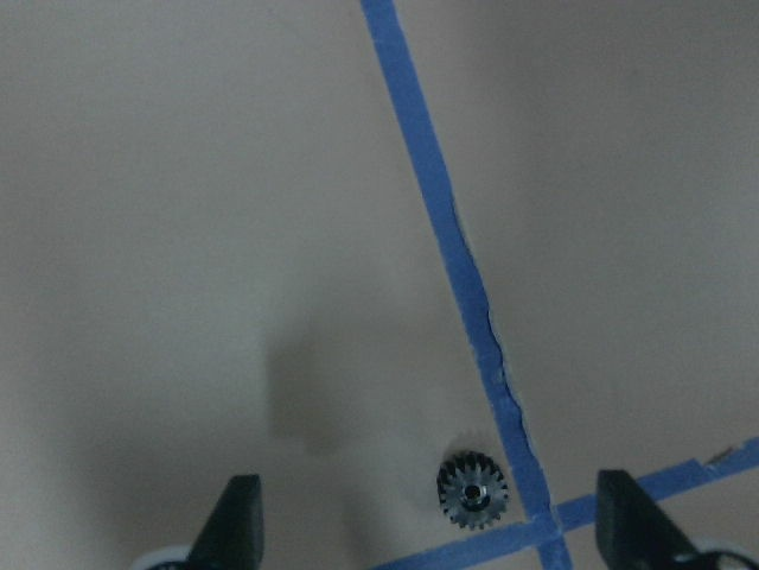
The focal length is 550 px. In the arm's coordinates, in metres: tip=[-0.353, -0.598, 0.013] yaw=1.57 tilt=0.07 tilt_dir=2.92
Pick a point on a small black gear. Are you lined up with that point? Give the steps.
Small black gear: at (472, 489)
Going straight down, the gripper lands at: (420, 458)
Offset right in the picture ≈ 0.017 m
Offset up in the picture ≈ -0.010 m
Picture right, in the arm's axes = (cos(yaw), sin(yaw)) = (cos(1.57), sin(1.57)) = (0.001, 1.000)
Picture up, in the arm's axes = (-sin(yaw), cos(yaw)) = (-1.000, 0.001)
Move = offset right * picture right + offset up * picture up = 0.017 * (0.001, 1.000) + (-0.010) * (-1.000, 0.001) = (0.010, 0.017) m
Goal = tip + move = (-0.353, -0.598) + (0.010, 0.017) = (-0.343, -0.581) m
Length of the move = sqrt(0.010^2 + 0.017^2) = 0.01972 m
Lined up (within 0.02 m)? 0.01972 < 0.02, so yes
